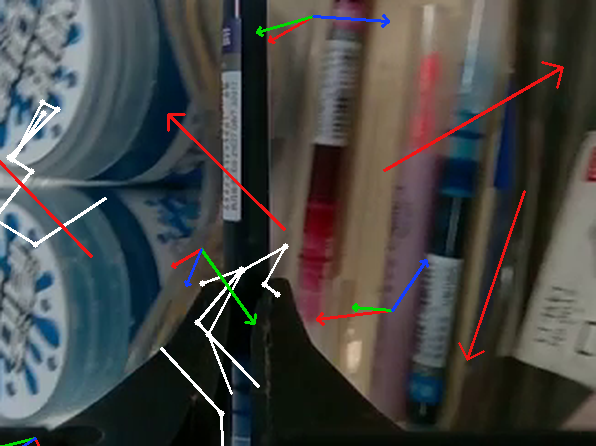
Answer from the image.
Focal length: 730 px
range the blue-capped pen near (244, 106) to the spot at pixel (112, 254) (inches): 3.1
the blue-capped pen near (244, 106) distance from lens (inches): 4.7
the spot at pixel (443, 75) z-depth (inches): 7.8
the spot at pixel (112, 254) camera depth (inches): 7.2
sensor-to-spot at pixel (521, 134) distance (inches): 5.4
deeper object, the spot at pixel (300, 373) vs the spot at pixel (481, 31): spot at pixel (481, 31)
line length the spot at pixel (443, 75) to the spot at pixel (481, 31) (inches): 0.6
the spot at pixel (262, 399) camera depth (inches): 3.4
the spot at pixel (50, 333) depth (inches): 7.0
